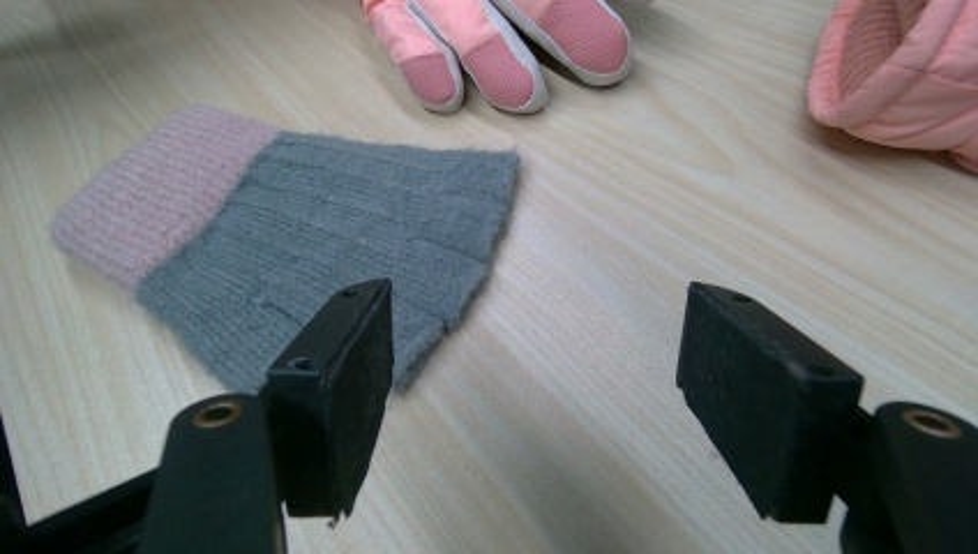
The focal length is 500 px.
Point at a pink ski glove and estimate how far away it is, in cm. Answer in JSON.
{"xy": [439, 35], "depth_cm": 20.8}
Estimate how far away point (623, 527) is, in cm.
12.2
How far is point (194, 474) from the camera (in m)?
0.055
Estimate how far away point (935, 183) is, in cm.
16.4
